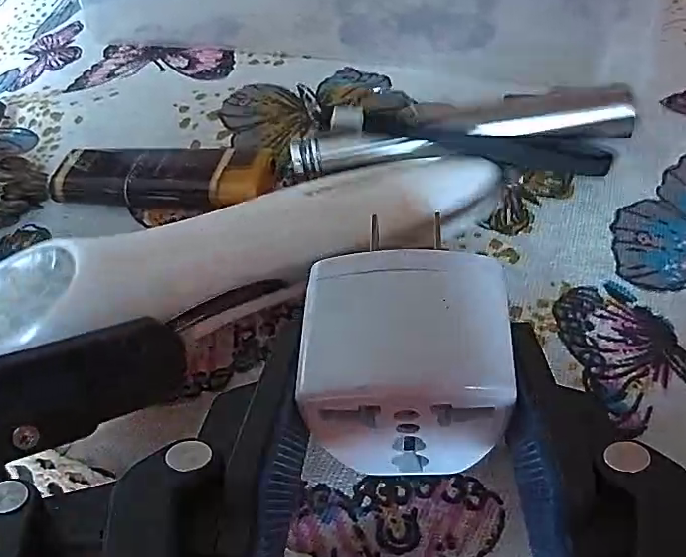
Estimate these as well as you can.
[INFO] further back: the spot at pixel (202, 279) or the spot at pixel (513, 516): The spot at pixel (202, 279).
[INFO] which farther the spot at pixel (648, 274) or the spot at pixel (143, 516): The spot at pixel (648, 274).
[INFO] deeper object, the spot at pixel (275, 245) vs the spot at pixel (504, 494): The spot at pixel (275, 245).
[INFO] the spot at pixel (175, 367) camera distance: 12 centimeters.
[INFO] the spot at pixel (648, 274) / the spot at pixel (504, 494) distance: 7 centimeters.
